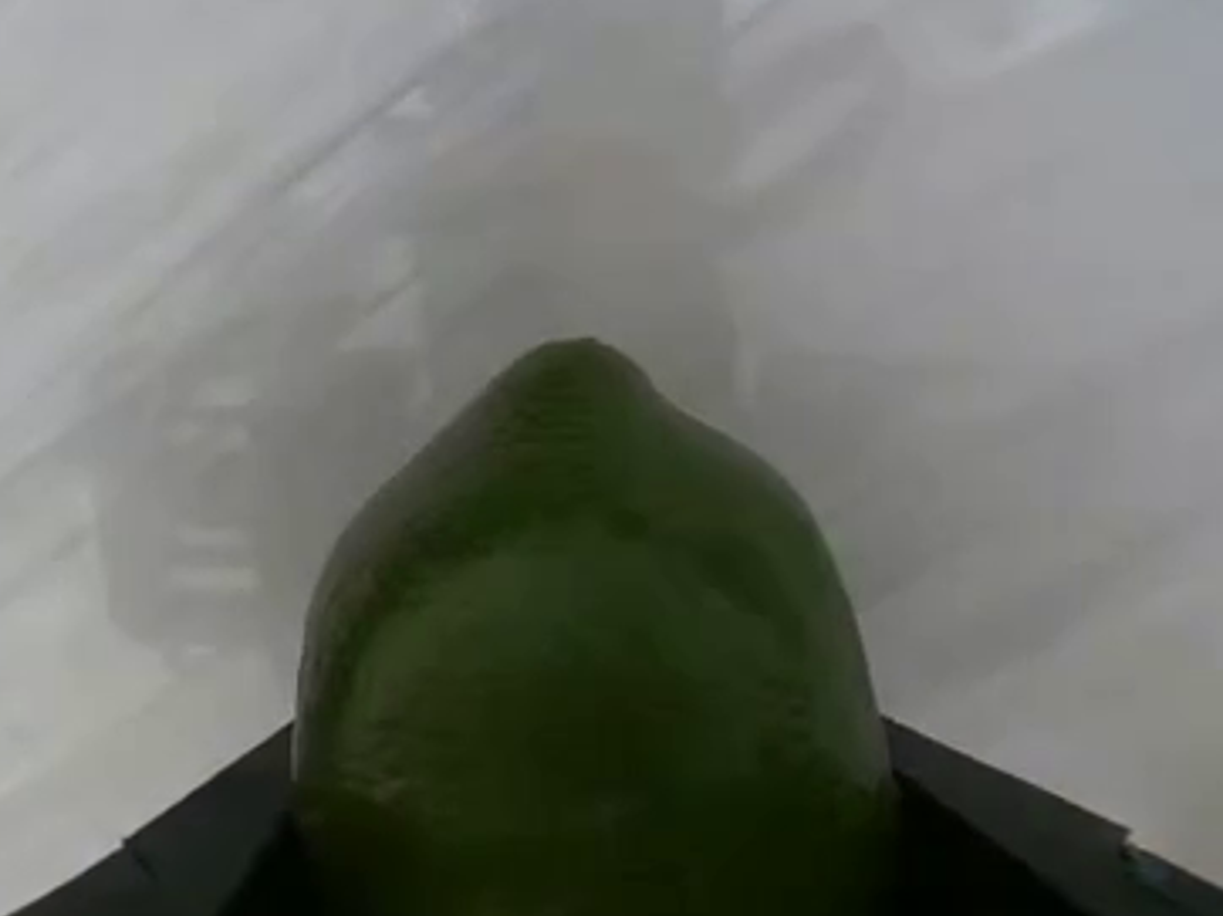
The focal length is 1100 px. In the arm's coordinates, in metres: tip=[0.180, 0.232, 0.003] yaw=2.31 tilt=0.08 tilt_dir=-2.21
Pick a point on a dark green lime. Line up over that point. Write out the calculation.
Dark green lime: pixel (589, 762)
Where the gripper would land: (596, 776)
Gap right in the image ≈ -0.004 m
Gap up in the image ≈ 0.020 m
Image right, in the arm's axes = (cos(yaw), sin(yaw)) = (cos(2.31), sin(2.31)) = (-0.674, 0.739)
Image up, in the arm's axes = (-sin(yaw), cos(yaw)) = (-0.739, -0.674)
Move = gap right × image right + gap up × image up = -0.004 × (-0.674, 0.739) + 0.020 × (-0.739, -0.674) = (-0.012, -0.016) m
New position = tip + move = (0.180, 0.232) + (-0.012, -0.016) = (0.168, 0.216) m
Distance to move = √((-0.012)² + (-0.016)²) = 0.02000 m
Lined up already (within 0.02 m)? 0.02000 ≥ 0.02, so no
